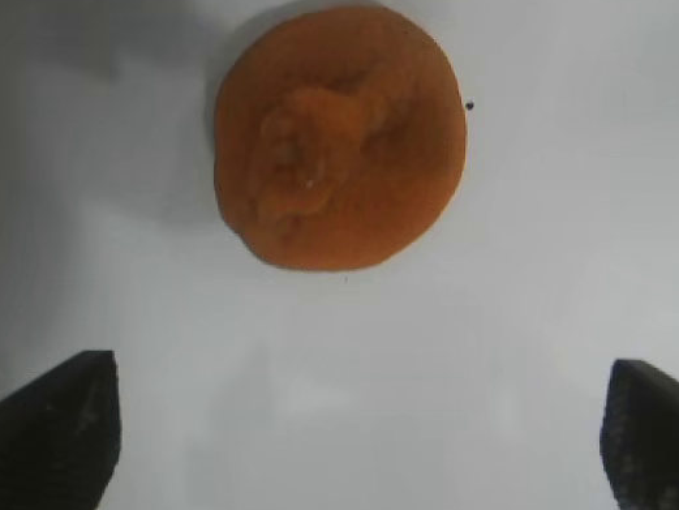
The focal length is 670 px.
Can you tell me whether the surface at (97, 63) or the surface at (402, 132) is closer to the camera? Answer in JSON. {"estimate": "surface at (402, 132)"}
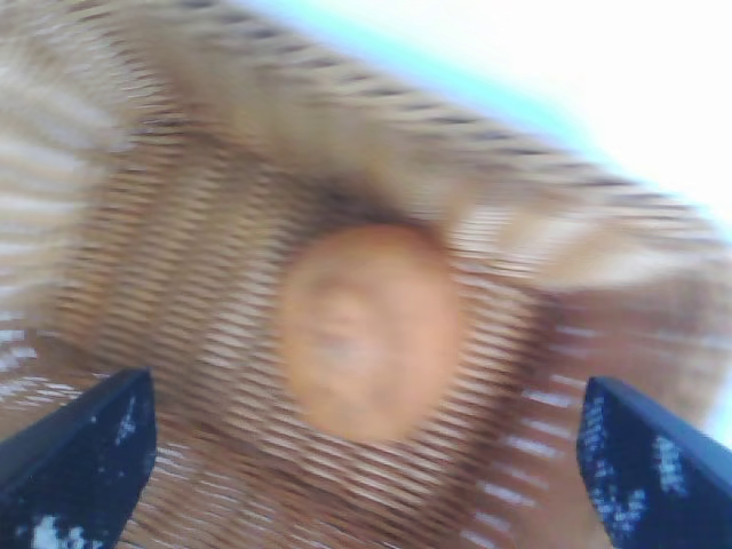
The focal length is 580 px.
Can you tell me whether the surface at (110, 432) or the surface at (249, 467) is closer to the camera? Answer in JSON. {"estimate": "surface at (110, 432)"}
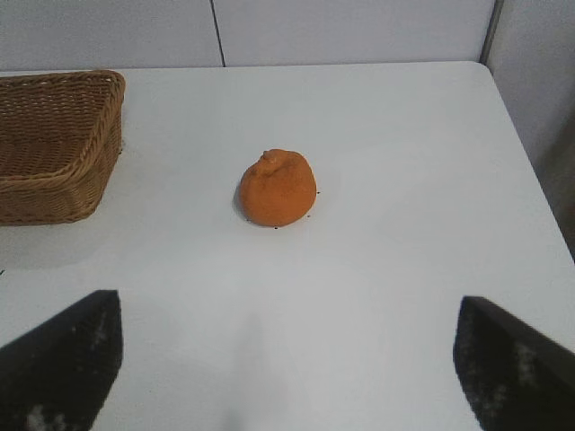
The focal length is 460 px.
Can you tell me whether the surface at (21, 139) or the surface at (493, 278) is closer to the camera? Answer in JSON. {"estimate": "surface at (493, 278)"}
